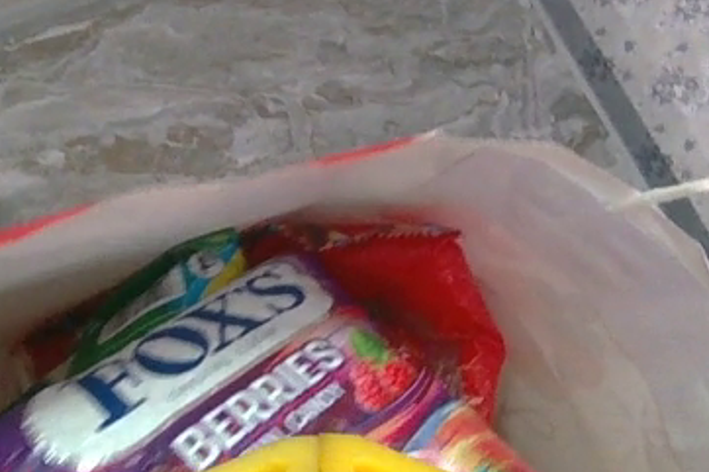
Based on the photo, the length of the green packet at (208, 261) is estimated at 5.6 centimetres.
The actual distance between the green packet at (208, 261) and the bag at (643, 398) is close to 13.7 centimetres.
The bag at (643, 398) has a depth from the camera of 23.0 centimetres.
